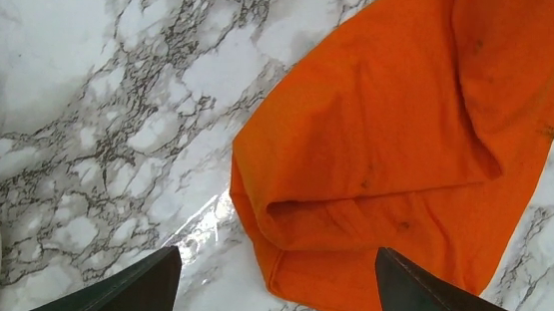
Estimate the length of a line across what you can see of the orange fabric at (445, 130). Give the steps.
Actual size ~ 19.5 cm
Endpoints: (295, 67), (540, 171)
Apparent size = sqrt((540 - 295)**2 + (171 - 67)**2) = 266 px
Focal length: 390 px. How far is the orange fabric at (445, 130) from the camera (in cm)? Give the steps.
Distance = focal length * actual size / apparent size = 390 * 19.5 / 266 = 28.6 cm
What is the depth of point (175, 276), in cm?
14.5
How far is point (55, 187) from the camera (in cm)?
28.0
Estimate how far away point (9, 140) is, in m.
0.277
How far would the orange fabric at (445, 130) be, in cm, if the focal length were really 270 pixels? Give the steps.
Distance = focal length * actual size / apparent size = 270 * 19.5 / 266 = 19.8 cm
